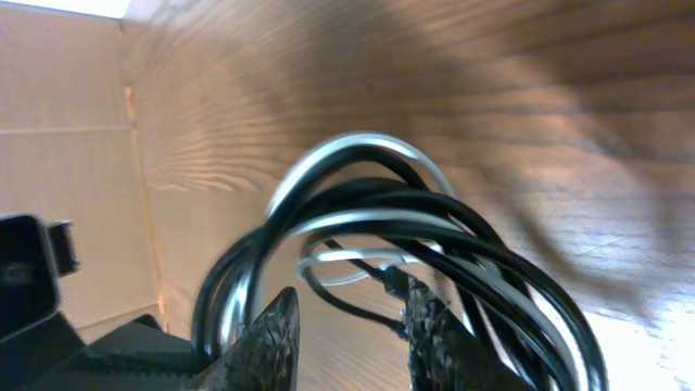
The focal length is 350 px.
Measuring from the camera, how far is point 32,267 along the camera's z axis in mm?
129

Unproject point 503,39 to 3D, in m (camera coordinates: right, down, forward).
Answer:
(0.072, -0.070, 0.159)

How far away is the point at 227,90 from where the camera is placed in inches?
14.88

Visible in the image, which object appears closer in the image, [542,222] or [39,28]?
[542,222]

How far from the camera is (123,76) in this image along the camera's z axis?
2.340 feet

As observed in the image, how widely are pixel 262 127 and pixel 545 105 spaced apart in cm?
24.9

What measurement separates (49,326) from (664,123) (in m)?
0.238

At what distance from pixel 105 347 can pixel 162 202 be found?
0.574 meters

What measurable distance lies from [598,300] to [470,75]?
115mm

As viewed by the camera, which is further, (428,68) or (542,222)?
(428,68)

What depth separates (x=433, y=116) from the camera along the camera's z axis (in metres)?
0.192

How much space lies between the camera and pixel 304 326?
0.331 metres

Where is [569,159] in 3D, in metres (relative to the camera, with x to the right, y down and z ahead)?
(0.094, -0.015, 0.147)

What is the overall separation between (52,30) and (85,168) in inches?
10.02

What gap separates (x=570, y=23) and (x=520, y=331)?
12.1 centimetres

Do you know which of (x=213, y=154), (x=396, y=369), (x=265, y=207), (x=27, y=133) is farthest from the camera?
(x=27, y=133)

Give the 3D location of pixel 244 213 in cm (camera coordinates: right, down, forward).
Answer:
(-11.0, 2.2, 39.0)

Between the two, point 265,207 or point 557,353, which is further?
point 265,207

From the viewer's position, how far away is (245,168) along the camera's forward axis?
0.372 meters

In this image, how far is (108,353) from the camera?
12.8cm

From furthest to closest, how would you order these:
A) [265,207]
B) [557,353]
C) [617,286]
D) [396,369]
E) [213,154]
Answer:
[213,154], [265,207], [396,369], [617,286], [557,353]

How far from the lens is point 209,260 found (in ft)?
1.652

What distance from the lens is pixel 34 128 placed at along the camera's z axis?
62.6 centimetres
